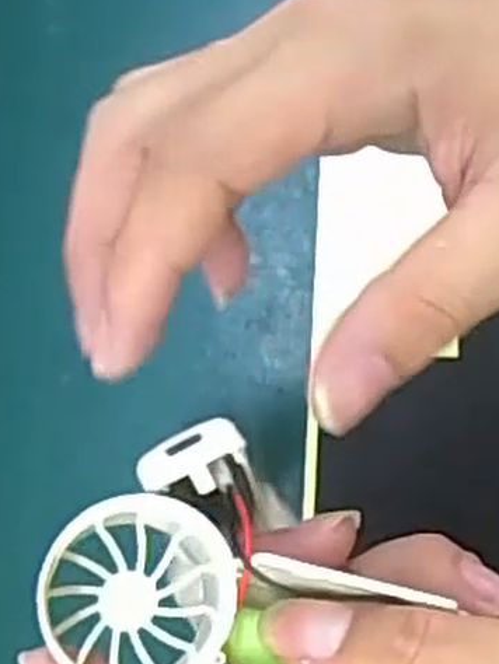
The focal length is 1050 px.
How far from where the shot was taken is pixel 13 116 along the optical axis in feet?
1.466

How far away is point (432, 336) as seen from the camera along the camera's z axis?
0.704ft

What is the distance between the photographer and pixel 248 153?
205 mm

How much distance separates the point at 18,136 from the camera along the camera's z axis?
444 mm

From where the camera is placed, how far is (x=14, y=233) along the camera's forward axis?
431 mm

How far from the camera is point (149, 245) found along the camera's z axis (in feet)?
0.682

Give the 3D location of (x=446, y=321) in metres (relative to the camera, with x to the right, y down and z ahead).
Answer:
(0.041, -0.002, 0.214)

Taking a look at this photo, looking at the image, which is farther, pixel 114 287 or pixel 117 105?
pixel 117 105

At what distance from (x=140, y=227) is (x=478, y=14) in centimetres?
8.4

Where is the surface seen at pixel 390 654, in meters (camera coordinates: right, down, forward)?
(0.029, 0.066, 0.215)

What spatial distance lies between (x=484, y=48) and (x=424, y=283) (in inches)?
1.99

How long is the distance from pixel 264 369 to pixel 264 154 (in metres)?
0.198

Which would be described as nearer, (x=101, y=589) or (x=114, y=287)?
(x=114, y=287)

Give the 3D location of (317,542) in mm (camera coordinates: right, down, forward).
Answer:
(16, 49, 246)

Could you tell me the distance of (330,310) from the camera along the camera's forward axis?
0.316m

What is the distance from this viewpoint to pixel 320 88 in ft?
0.674

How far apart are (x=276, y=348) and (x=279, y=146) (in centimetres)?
19.6

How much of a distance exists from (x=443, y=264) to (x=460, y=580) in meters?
0.077

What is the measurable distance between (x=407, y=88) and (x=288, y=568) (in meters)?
0.104

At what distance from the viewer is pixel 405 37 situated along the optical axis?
205 millimetres
